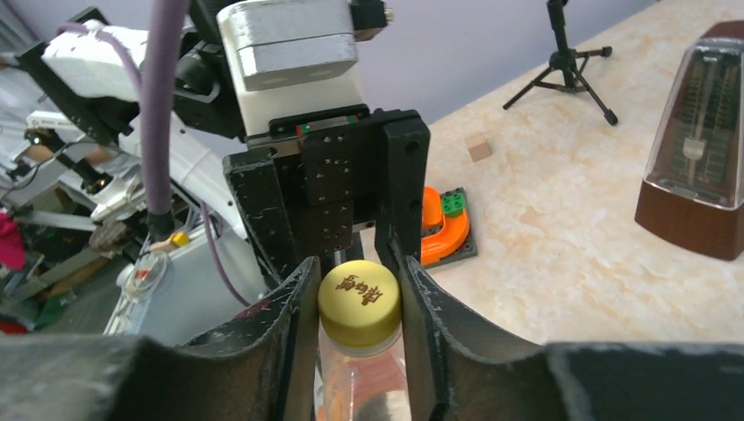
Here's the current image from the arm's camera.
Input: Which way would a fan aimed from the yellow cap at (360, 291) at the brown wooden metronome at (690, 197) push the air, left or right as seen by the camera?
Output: right
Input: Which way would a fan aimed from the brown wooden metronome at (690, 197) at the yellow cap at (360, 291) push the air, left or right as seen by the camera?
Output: left
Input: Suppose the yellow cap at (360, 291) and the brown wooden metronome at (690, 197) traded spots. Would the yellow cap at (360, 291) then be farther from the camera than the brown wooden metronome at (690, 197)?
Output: yes
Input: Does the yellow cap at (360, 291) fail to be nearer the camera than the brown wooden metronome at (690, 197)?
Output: no
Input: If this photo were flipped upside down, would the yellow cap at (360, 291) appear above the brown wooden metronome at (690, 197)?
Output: yes
